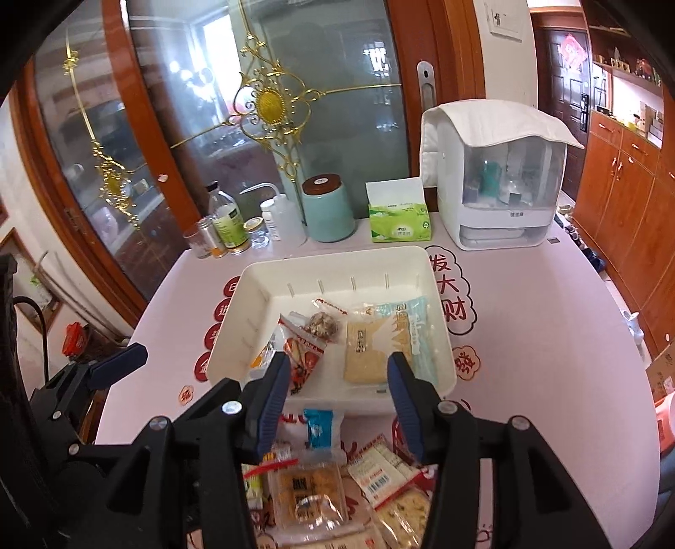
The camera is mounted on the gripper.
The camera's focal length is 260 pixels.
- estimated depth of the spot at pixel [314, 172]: 58.8 cm
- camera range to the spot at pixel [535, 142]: 29.8 cm
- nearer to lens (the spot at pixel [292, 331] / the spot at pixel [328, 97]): the spot at pixel [292, 331]
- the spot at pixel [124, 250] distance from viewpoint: 84.9 cm
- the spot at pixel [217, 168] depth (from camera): 56.6 cm
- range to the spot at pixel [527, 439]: 5.3 cm
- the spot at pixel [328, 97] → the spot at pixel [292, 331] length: 48.7 cm
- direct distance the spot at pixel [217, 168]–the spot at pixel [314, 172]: 25.9 cm
